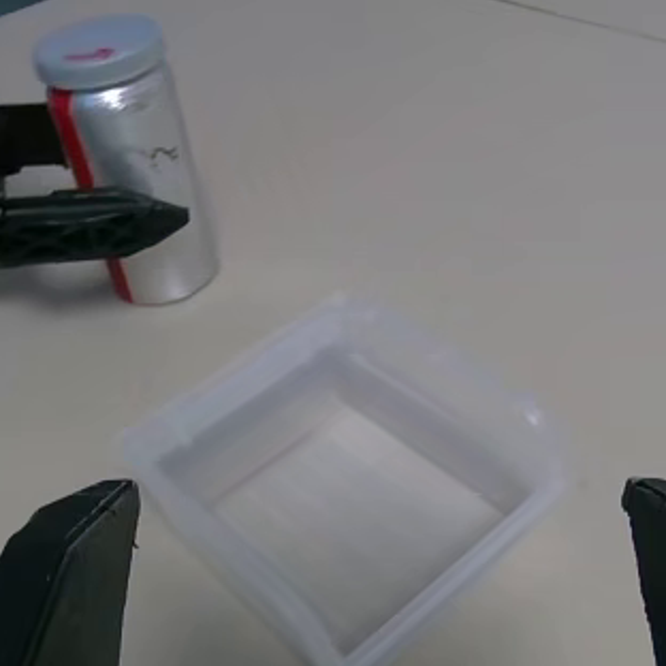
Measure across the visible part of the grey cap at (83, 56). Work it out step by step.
True size ~ 5.1 cm
Endpoints: (37, 68), (161, 37)
Size in pixels = sqrt((161 - 37)**2 + (68 - 37)**2) = 128 px
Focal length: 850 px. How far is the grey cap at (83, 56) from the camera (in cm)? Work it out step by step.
Depth = focal length * true size / size in pixels = 850 * 5.1 / 128 = 33.9 cm
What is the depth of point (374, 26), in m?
0.615
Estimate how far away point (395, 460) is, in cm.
31.6
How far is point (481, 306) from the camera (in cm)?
37.1
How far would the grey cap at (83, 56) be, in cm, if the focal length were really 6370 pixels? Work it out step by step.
Depth = focal length * true size / size in pixels = 6370 * 5.1 / 128 = 253.8 cm
